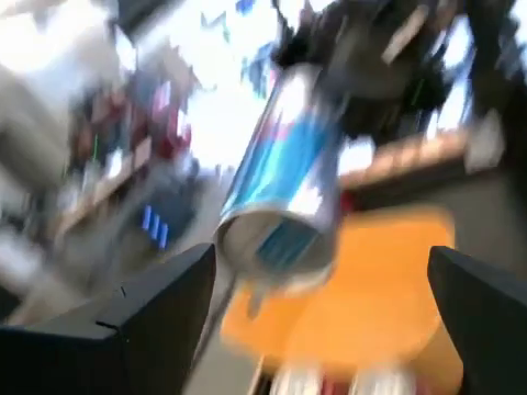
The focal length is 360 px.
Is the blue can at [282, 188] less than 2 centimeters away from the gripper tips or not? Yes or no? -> no
